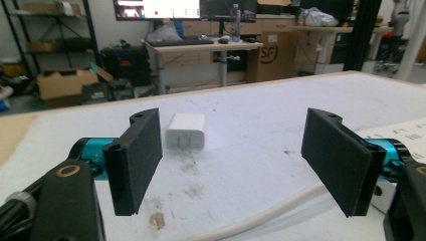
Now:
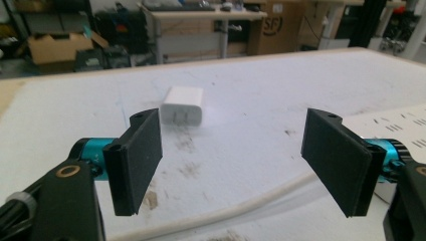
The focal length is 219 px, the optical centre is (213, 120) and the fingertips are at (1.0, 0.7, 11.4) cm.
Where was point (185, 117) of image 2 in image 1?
[189, 142]
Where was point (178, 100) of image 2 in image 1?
[181, 126]
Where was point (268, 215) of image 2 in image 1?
[272, 231]
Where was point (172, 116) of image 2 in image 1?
[176, 141]
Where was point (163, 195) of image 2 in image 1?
[169, 215]
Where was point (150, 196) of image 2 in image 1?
[157, 216]
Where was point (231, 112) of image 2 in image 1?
[232, 136]
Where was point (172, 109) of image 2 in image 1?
[176, 135]
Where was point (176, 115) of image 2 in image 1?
[180, 140]
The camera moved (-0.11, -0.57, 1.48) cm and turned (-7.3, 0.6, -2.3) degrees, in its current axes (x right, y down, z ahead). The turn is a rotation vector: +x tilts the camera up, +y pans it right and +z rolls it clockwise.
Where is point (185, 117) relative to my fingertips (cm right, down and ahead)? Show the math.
Same point in image 1: (189, 142)
Lens distortion: small
Without the rotation = (189, 142) rotated by (7.3, -0.6, 2.3) degrees = (186, 113)
Disparity in y = 113 − 117 = -4 px, too small to triangulate
Depth ≈ 25.1 cm
Right of the camera = (x − centre x) × depth / focal length = (185 − 213) × 25.1 / 219 = -3.2 cm
Down from the camera = (y − centre y) × depth / focal length = (117 − 120) × 25.1 / 219 = -0.3 cm
From the fingertips = (right, down, depth) − fingertips = (-3.2, -0.3, 25.1) − (1.0, 0.7, 11.4) = (-4.2, -1.0, 13.7) cm
Between the fingers? no
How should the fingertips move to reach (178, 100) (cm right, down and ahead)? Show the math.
Same point in image 1: (181, 126)
Lens distortion: small
Without the rotation = (181, 126) rotated by (7.3, -0.6, 2.3) degrees = (179, 97)
Disparity in y = 97 − 100 = -3 px, too small to triangulate
Depth ≈ 24.8 cm
Right of the camera = (x − centre x) × depth / focal length = (178 − 213) × 24.8 / 219 = -4.0 cm
Down from the camera = (y − centre y) × depth / focal length = (100 − 120) × 24.8 / 219 = -2.3 cm
From the fingertips = (right, down, depth) − fingertips = (-4.0, -2.3, 24.8) − (1.0, 0.7, 11.4) = (-5.0, -3.0, 13.4) cm
Between the fingers? no
